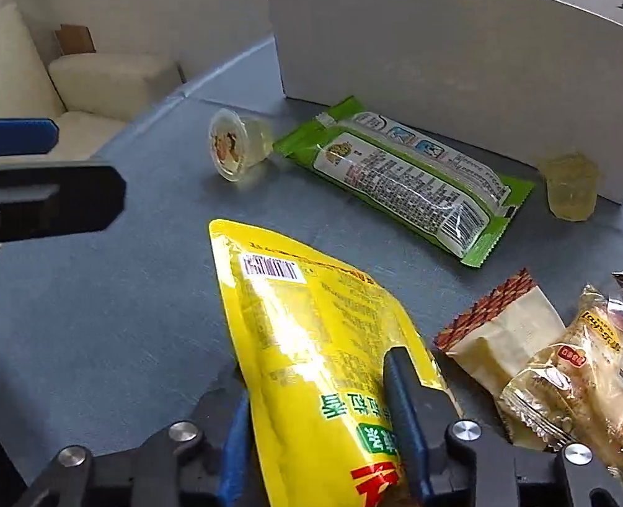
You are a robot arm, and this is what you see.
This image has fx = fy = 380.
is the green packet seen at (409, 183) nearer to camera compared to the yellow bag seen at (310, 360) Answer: No.
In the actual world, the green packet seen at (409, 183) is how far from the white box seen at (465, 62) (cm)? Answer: Around 9.0 cm.
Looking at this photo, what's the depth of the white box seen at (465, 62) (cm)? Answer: Around 20.2 cm.
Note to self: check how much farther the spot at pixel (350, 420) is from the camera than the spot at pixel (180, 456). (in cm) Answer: Around 2.2 cm.
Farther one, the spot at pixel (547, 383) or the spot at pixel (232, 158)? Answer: The spot at pixel (232, 158).
